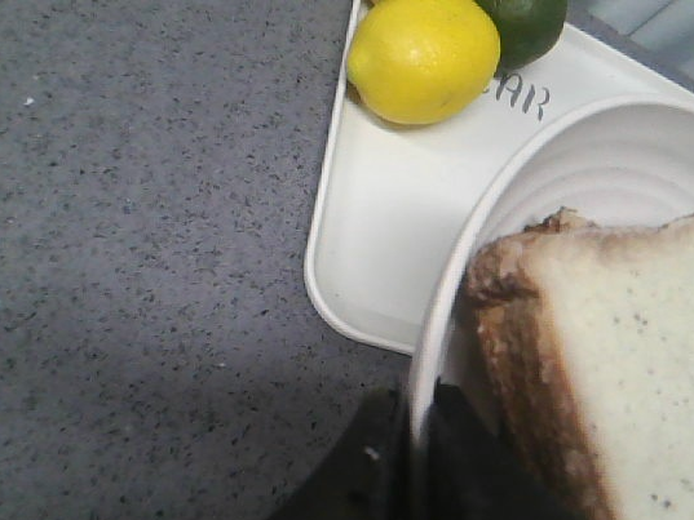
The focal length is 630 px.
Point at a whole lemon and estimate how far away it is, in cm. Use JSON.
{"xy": [423, 58], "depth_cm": 30.9}
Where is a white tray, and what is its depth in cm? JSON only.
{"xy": [399, 190], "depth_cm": 33.8}
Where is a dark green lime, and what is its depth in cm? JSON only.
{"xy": [529, 25], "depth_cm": 36.7}
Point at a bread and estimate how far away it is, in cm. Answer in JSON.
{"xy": [655, 354], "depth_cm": 12.9}
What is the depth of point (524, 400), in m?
0.130
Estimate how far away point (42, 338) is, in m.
0.233
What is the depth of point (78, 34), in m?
0.283
